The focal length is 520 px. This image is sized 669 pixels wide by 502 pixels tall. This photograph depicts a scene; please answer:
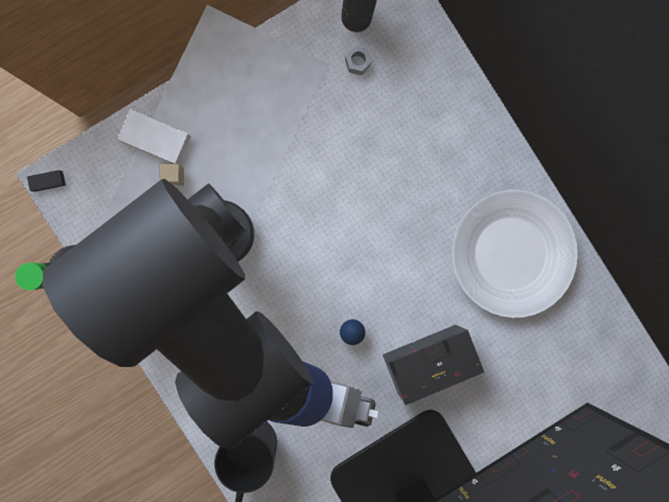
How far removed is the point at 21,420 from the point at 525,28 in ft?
5.410

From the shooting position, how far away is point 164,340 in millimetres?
330

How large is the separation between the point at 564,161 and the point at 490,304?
0.352 m

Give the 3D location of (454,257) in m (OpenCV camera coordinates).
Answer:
(0.201, 0.011, 0.874)

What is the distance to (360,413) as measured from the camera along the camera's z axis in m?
0.604

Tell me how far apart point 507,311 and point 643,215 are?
0.948 feet

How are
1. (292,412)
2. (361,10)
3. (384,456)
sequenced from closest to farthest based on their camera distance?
(292,412)
(361,10)
(384,456)

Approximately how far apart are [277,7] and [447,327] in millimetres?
1174

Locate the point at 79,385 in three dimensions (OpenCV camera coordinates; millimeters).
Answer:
(-751, 396, 1536)

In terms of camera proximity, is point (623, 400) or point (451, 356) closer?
point (451, 356)

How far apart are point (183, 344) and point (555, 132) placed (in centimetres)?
87.4

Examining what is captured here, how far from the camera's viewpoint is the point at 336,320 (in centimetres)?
88.6

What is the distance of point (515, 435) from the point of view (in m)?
0.899

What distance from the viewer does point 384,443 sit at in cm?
87.6

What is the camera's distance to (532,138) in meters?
1.077

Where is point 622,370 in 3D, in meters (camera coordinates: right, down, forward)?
(0.503, 0.209, 0.911)

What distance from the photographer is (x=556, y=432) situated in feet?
2.502

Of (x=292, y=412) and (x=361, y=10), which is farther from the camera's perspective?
(x=361, y=10)

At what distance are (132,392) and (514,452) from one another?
1165mm

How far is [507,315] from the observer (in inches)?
34.53

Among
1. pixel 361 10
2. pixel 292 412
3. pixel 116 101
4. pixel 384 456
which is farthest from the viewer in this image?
pixel 116 101

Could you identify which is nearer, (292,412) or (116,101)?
(292,412)

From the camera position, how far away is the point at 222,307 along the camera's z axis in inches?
14.25
